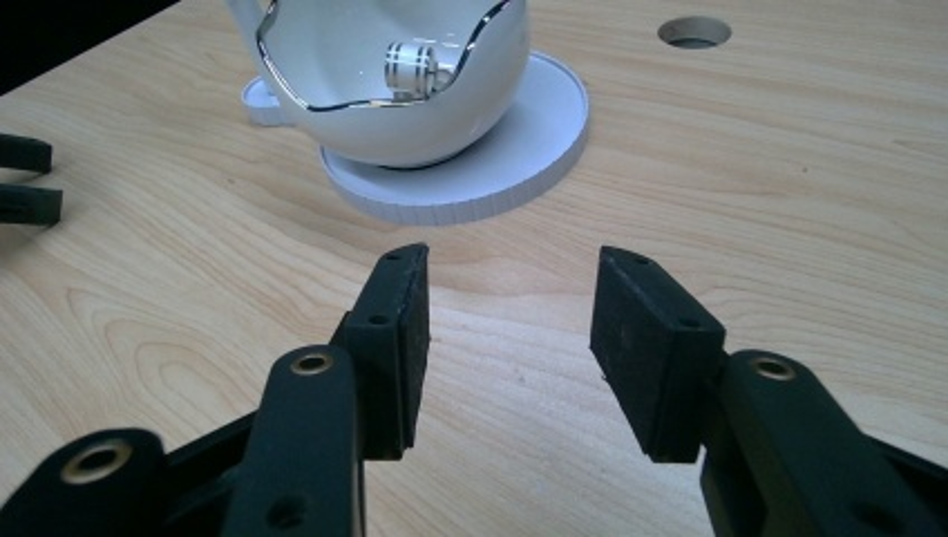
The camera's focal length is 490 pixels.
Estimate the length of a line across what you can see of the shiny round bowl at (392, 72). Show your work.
Real span ≈ 11.8 cm
Edge pixels: (269, 83), (517, 83)
Span in the image = 517 - 269 = 248 px
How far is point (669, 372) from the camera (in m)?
0.075
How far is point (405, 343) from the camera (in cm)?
7.7
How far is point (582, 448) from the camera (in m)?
0.177
